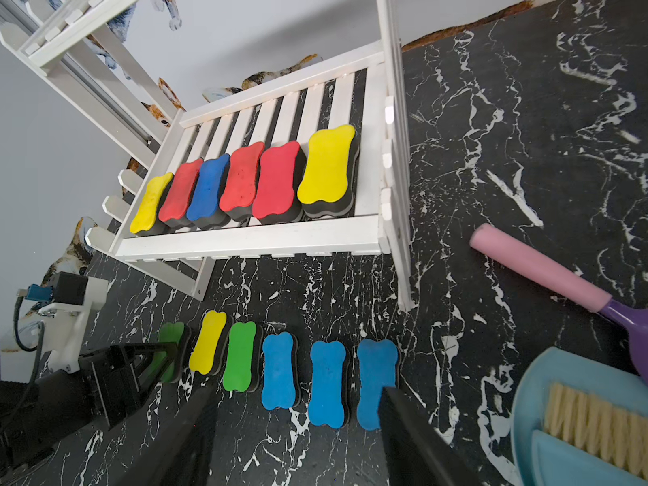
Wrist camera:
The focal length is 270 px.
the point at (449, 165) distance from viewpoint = 35 centimetres
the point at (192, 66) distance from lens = 58 centimetres
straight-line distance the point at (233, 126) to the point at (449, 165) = 27 centimetres
